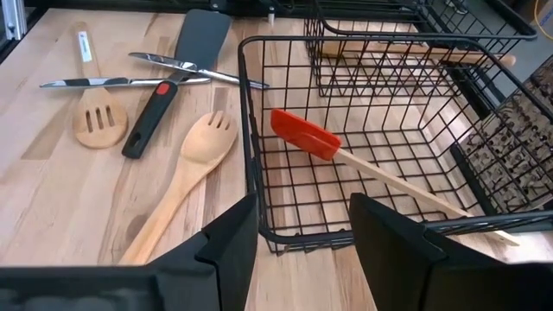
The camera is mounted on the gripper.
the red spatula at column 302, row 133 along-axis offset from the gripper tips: 20.4 centimetres.
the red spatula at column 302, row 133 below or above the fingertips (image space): Above.
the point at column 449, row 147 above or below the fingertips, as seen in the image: Above.
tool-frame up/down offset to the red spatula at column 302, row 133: 3.1 centimetres down.
